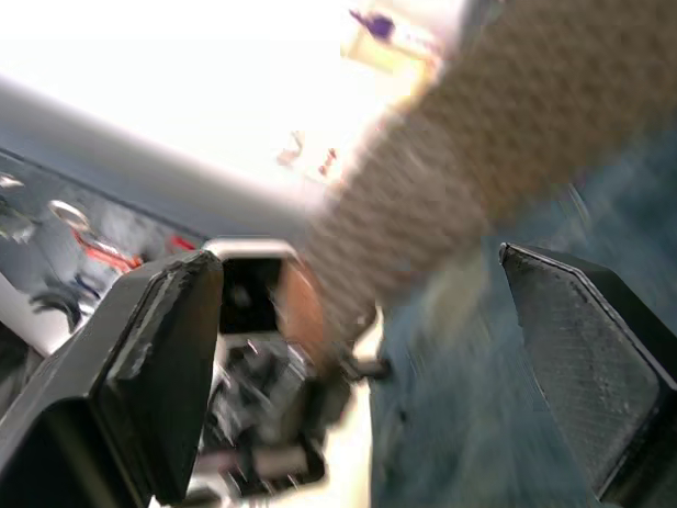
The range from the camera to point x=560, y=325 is 7.8 cm.
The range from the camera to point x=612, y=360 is 6.3 cm.
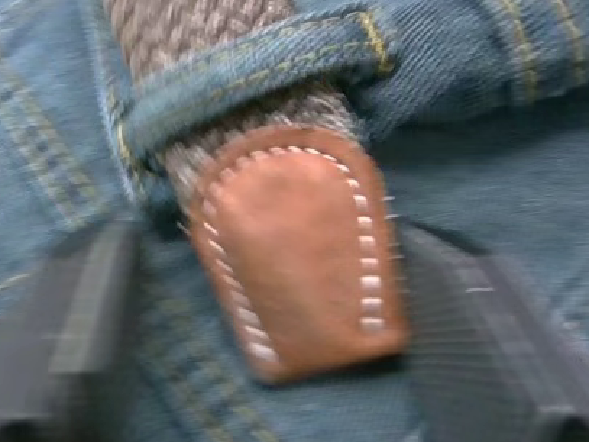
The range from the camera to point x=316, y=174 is 9.5 cm.
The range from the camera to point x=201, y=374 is 10.0 cm.
